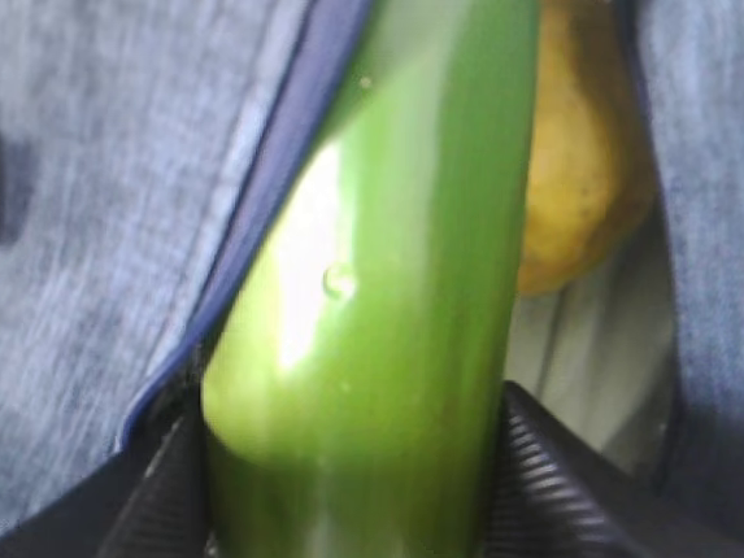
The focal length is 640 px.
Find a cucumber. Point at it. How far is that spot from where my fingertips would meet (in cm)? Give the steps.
Where the fingertips would meet: at (348, 421), depth ~ 12.1 cm
Cucumber: at (353, 383), depth ~ 8.5 cm
Forward = object depth - fingertip depth = 8.5 - 12.1 = -3.6 cm
Right of the fingertips ~ 0.1 cm
Down from the fingertips ~ -1.3 cm
Total distance = sqrt(forward**2 + right**2 + down**2) = sqrt((-3.6)**2 + 0.1**2 + (-1.3)**2) = 3.8 cm
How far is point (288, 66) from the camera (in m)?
0.071
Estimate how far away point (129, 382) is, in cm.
9.4
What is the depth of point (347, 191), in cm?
7.8
